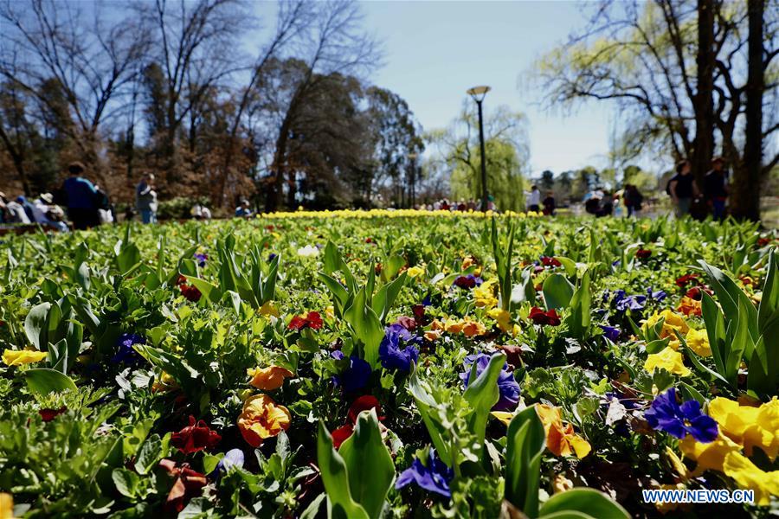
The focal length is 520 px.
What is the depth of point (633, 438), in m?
0.55
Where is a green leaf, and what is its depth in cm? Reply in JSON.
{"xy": [483, 394], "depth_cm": 49.7}
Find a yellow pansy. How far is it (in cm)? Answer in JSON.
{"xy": [708, 452], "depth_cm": 46.2}
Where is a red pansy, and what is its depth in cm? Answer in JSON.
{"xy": [195, 437], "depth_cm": 54.0}
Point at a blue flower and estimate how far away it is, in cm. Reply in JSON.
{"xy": [680, 418], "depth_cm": 48.3}
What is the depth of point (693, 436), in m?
0.46
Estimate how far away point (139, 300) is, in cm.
75.8
